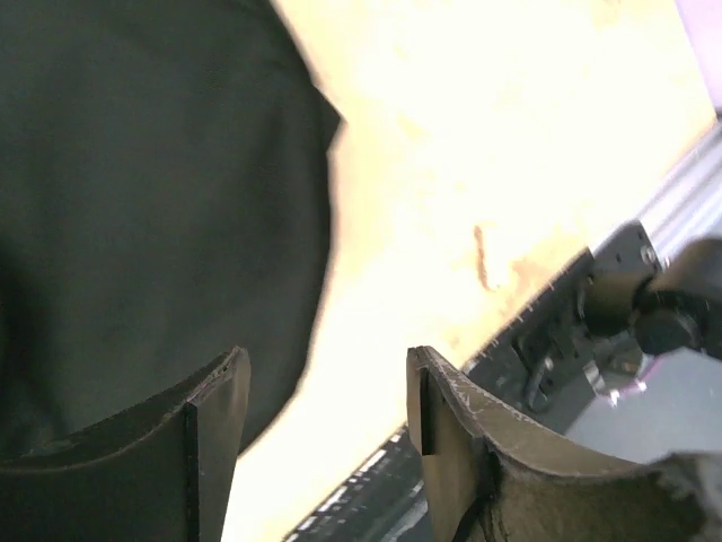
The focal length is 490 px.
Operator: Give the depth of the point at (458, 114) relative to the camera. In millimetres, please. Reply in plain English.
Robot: The point at (458, 114) appears at a camera distance of 410 mm.
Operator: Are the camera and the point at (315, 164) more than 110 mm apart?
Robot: yes
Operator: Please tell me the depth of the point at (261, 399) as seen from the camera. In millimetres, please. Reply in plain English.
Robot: Along the camera's viewing axis, the point at (261, 399) is 252 mm out.
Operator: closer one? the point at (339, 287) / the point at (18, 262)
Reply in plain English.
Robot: Looking at the point at (339, 287) and the point at (18, 262), the camera sits closer to the point at (18, 262).
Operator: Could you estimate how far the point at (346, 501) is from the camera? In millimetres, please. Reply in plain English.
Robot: As far as I can tell, the point at (346, 501) is 367 mm from the camera.
